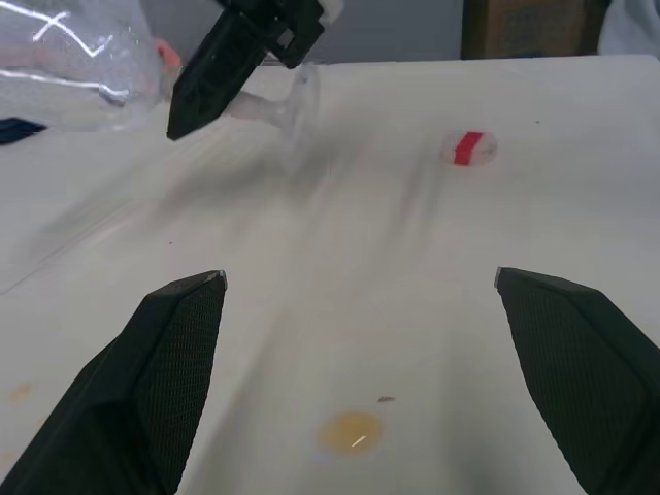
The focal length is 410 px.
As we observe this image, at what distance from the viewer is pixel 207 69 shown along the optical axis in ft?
0.757

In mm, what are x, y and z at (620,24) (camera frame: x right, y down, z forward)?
(585, -456, 809)

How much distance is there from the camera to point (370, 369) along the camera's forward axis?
179 millimetres

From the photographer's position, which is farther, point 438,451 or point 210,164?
point 210,164

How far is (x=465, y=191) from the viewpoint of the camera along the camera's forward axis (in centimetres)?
28.4

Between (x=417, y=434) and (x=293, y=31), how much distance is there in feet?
0.713

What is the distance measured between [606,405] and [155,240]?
0.283 meters

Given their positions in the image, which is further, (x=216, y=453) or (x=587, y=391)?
(x=216, y=453)

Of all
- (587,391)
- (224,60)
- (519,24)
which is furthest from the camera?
(519,24)

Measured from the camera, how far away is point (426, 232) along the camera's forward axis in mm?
253

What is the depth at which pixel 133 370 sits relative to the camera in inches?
2.36

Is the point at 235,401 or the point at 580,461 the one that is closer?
the point at 580,461

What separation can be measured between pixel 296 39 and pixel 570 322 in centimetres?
21.8

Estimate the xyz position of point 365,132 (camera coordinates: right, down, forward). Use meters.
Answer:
(0.031, -0.109, 0.378)

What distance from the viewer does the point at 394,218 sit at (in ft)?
0.885

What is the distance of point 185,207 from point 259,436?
8.24 inches

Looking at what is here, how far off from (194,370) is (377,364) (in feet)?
0.377

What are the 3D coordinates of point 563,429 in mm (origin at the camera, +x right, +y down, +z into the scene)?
(44, 34, 75)

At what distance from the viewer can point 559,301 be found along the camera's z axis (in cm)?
7.8

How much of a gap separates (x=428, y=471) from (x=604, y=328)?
97mm

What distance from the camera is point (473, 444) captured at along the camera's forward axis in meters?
0.140

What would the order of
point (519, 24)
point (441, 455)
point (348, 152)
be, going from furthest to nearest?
1. point (519, 24)
2. point (348, 152)
3. point (441, 455)

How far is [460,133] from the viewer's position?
13.90 inches
